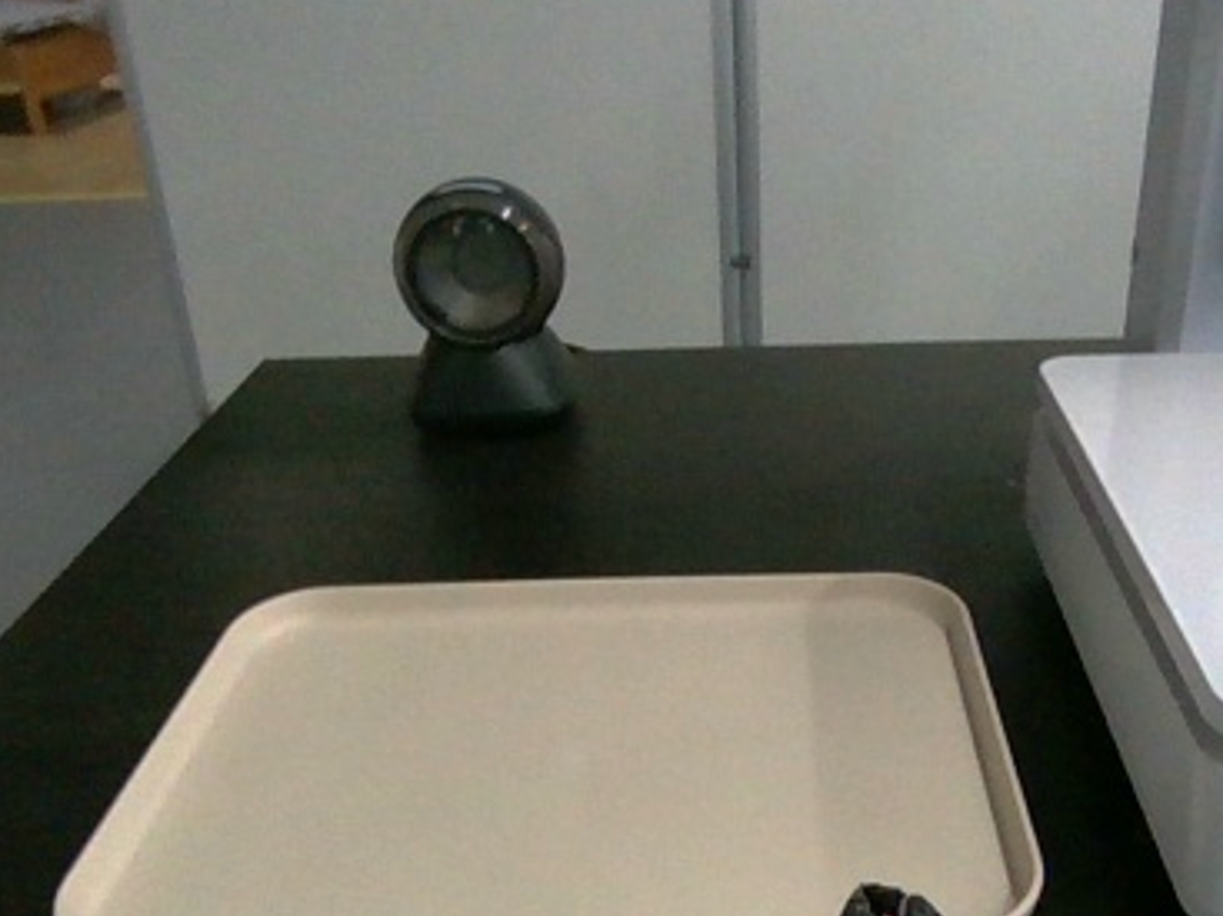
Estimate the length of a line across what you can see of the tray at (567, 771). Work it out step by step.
Actual size ≈ 30.6 cm
Opposite edges: (131, 781), (1011, 761)
Size in pixels = √((1011 − 131)² + (781 − 761)²) = 880 px
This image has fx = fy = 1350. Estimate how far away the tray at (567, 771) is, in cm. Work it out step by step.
Distance = focal length × actual size ÷ size in pixels = 1350 × 30.6 ÷ 880 = 46.9 cm
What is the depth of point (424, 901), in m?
0.42
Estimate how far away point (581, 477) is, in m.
0.70
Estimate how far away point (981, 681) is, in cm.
49.8
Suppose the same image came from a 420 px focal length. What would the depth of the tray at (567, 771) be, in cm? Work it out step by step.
Distance = focal length × actual size ÷ size in pixels = 420 × 30.6 ÷ 880 = 14.6 cm
